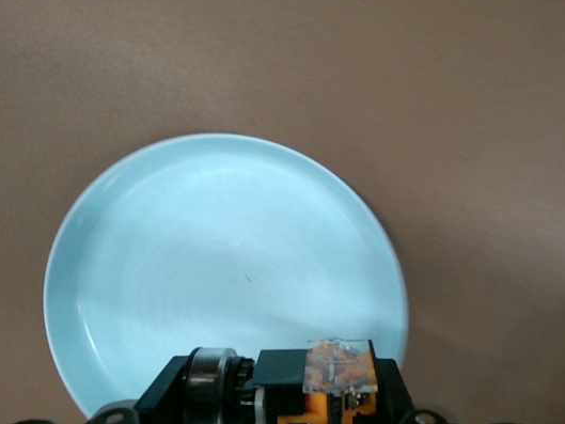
What depth would a depth sensor at the camera report for the spot at pixel (521, 252), in centimetres? 21.3 cm
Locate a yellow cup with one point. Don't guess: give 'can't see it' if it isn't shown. can't see it
Give a pixel on the pale blue plate, and its distance along the optical axis in centimetres. Don't guess: give 'can't see it' if it isn't shown. (225, 294), 22.6 cm
distance the spot at pixel (555, 22) and the spot at pixel (114, 346)
Give it in centimetres. 28.7 cm
